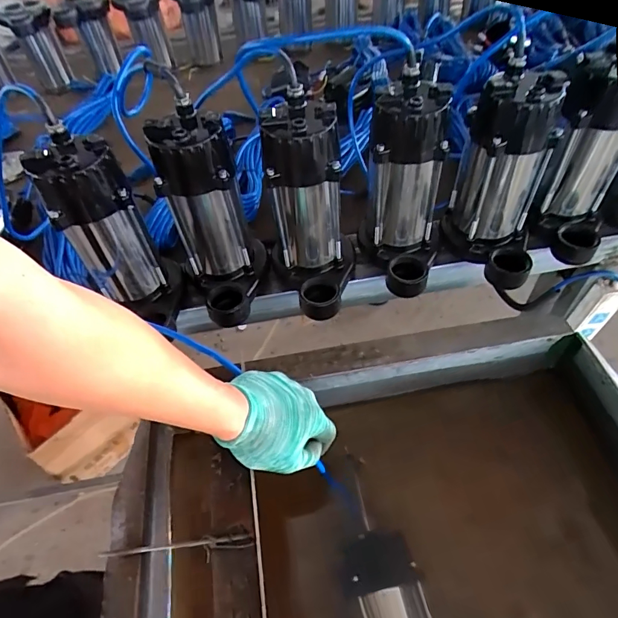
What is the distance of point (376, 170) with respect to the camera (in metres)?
0.539

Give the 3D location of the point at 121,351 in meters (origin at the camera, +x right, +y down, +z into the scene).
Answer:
(-0.128, 0.029, 0.295)

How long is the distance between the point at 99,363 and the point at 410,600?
0.445 m

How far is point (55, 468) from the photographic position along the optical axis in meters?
1.154

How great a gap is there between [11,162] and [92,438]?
2.449 feet

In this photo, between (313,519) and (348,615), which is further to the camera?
(313,519)

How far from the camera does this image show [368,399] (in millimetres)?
617

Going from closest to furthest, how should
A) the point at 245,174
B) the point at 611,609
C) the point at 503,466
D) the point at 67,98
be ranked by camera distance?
the point at 611,609
the point at 503,466
the point at 245,174
the point at 67,98

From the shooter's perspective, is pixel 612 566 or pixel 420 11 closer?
pixel 612 566

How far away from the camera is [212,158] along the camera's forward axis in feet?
1.649

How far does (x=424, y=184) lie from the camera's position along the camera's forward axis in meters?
0.559

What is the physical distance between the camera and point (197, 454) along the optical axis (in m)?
0.638

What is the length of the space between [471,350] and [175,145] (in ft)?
1.439

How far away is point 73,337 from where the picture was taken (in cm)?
26.1

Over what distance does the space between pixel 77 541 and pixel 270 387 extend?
108.4 centimetres

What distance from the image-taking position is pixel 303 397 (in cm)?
45.7

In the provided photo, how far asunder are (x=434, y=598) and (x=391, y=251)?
0.451m

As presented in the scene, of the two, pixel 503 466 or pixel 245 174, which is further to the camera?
pixel 245 174

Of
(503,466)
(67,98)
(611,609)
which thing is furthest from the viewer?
(67,98)

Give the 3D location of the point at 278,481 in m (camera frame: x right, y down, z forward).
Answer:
(-0.042, 0.237, 0.595)

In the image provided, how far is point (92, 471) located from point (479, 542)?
112.6cm

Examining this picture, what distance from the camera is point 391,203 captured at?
0.587 m

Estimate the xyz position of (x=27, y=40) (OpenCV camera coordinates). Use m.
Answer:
(-0.739, -0.704, 1.134)
